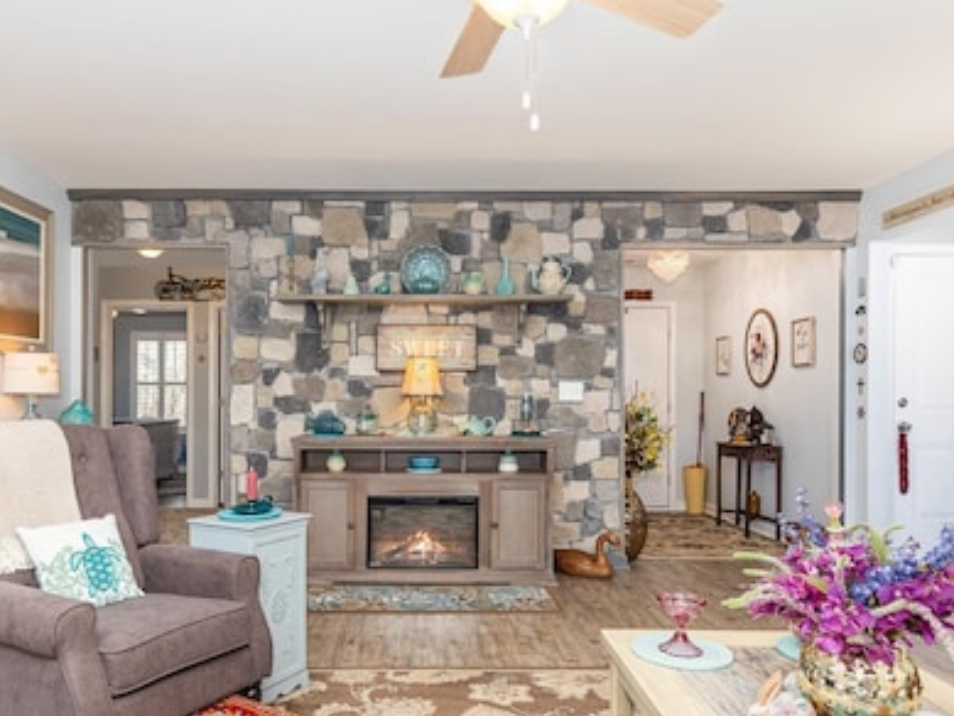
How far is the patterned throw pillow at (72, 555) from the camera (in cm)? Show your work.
Edges: (16, 530), (143, 594)
Actual size ≈ 44.5 cm
Apparent size = sqrt((143 - 16)^2 + (594 - 530)^2) = 142 px
Focal length ≈ 770 px
Depth = focal length * actual size / apparent size = 770 * 44.5 / 142 = 241.3 cm
